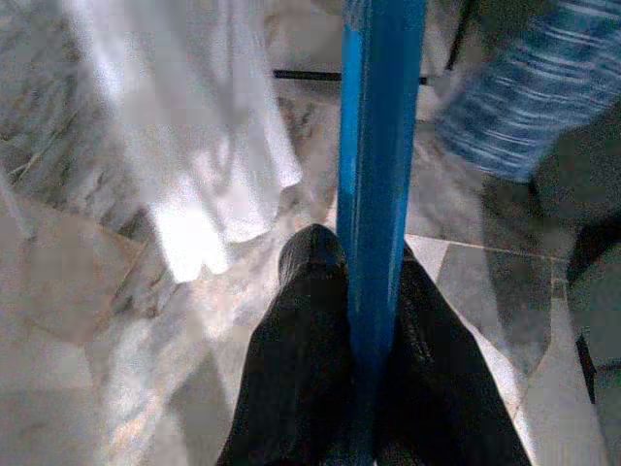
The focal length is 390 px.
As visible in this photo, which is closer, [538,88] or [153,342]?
[538,88]

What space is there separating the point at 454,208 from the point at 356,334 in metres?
0.84

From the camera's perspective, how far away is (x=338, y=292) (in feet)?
0.22

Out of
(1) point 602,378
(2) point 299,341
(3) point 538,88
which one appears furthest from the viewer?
(1) point 602,378

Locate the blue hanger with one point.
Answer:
(378, 175)

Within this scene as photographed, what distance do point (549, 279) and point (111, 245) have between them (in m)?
0.87

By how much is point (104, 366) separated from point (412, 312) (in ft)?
2.46

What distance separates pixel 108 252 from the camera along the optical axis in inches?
29.92

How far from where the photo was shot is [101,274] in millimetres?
741

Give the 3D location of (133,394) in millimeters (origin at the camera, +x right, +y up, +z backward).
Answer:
(-301, -284, -657)

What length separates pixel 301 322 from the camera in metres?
0.06

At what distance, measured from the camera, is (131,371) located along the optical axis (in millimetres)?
671

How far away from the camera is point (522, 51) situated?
336 millimetres

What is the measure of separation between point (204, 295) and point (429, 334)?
711 mm

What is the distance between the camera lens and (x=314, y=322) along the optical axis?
6.0 cm

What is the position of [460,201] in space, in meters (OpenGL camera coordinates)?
(0.323, 0.054, -0.852)

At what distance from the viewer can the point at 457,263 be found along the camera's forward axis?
2.580 ft

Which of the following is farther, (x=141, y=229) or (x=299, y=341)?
(x=141, y=229)
